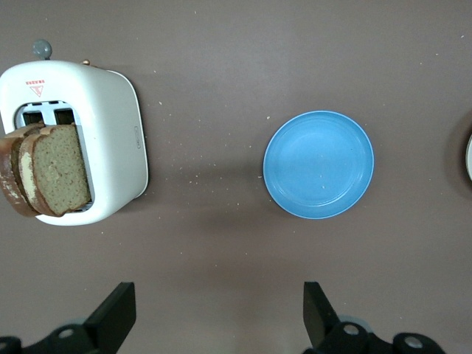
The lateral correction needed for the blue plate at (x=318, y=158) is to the right.
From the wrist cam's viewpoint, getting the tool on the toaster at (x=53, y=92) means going up.
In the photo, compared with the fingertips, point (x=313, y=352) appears lower.
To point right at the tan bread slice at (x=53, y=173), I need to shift 210 millimetres left and 55 millimetres up.
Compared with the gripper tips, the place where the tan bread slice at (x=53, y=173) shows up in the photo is higher.
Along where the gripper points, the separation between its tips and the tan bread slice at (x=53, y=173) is 178 millimetres.
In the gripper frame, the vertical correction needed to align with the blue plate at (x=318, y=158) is 69 millimetres up.
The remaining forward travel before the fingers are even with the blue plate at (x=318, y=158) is 373 millimetres.
